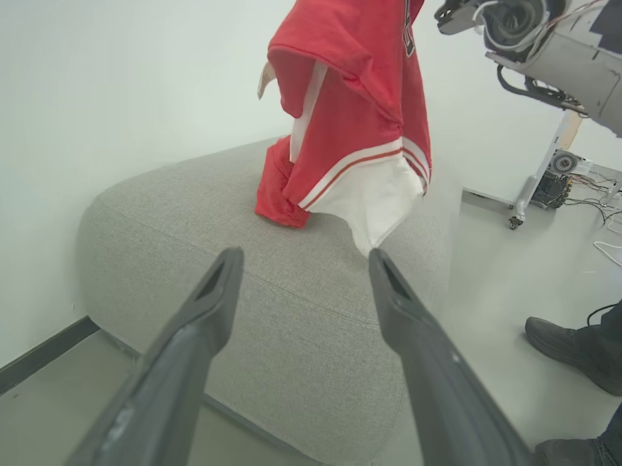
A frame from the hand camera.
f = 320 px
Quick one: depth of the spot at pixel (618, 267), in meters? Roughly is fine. 1.32 m.
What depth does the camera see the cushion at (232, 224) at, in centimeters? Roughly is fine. 43 cm.
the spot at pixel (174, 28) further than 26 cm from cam Yes.
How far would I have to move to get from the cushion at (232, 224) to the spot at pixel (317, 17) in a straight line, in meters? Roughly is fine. 0.26 m.
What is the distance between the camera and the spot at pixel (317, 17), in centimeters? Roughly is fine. 26 cm.
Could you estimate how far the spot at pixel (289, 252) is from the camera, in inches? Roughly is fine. 16 in.
